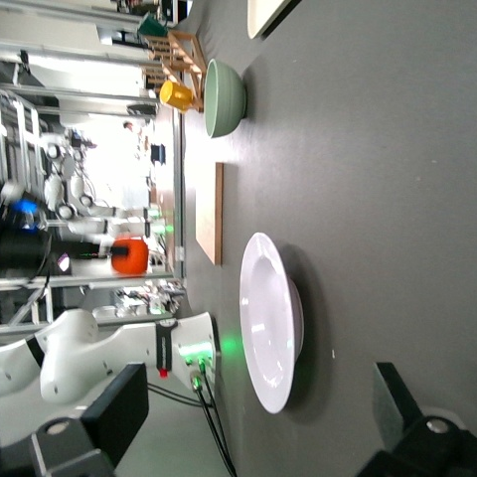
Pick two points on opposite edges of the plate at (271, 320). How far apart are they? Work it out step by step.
Physical size ≈ 20.2 cm
Edges: (265, 235), (278, 411)
Apparent size = √((278 - 265)² + (411 - 235)²) = 176 px
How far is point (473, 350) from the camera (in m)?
0.22
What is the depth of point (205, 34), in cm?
103.9
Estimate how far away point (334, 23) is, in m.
0.36
